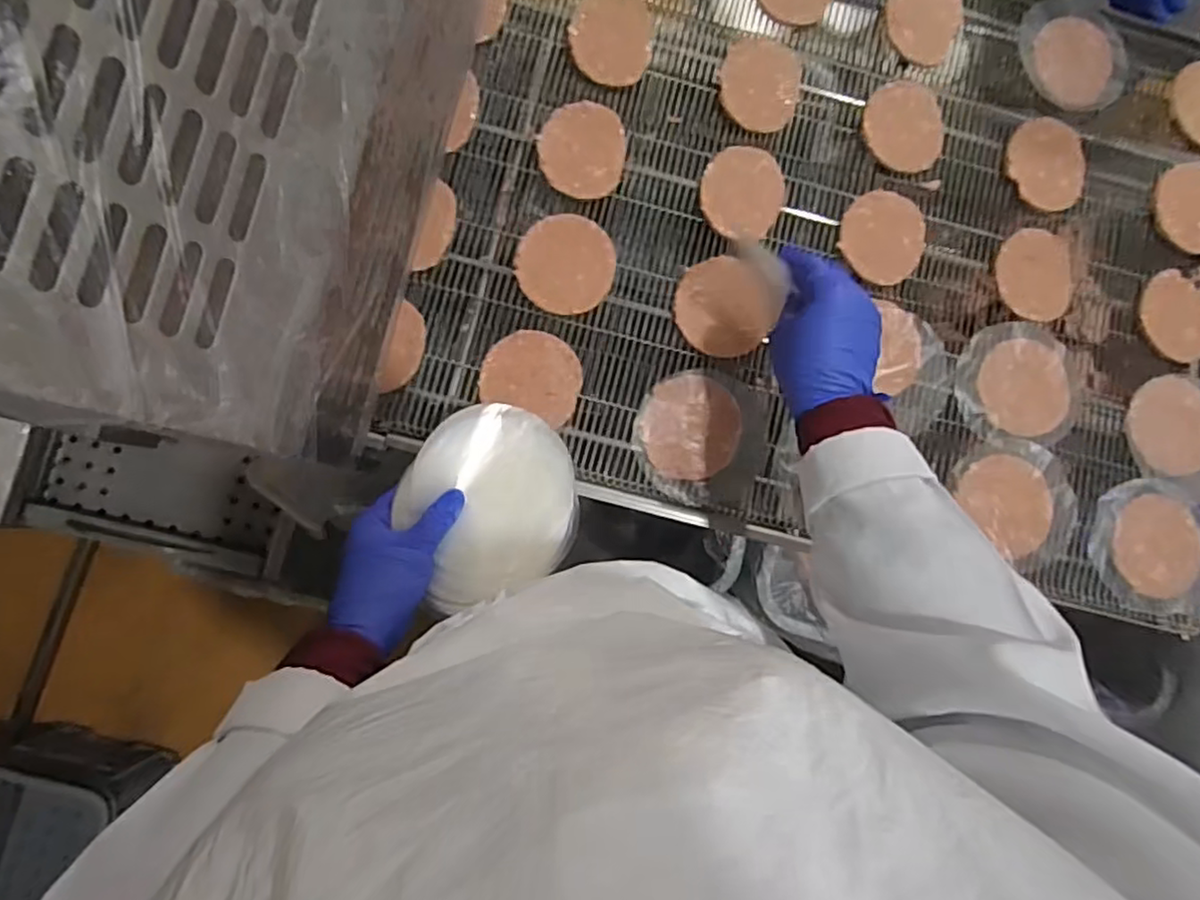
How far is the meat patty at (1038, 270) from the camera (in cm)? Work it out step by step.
Edges: (1034, 228), (1034, 322)
Actual size: about 9.1 cm
Size in the image = 322 - 228 = 94 px
Focal length: about 660 px
Depth = focal length * actual size / size in the image = 660 * 9.1 / 94 = 63.9 cm
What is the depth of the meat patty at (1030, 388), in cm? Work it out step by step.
Edges: (1024, 337), (1024, 438)
Actual size: about 9.5 cm
Size in the image = 438 - 337 = 101 px
Depth = focal length * actual size / size in the image = 660 * 9.5 / 101 = 62.1 cm
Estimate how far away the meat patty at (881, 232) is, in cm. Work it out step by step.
Edges: (881, 190), (881, 286)
Actual size: about 9.2 cm
Size in the image = 286 - 190 = 96 px
Depth = focal length * actual size / size in the image = 660 * 9.2 / 96 = 63.2 cm
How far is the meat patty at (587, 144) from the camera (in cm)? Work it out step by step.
Edges: (582, 100), (582, 200)
Actual size: about 9.3 cm
Size in the image = 200 - 100 = 100 px
Depth = focal length * actual size / size in the image = 660 * 9.3 / 100 = 61.4 cm
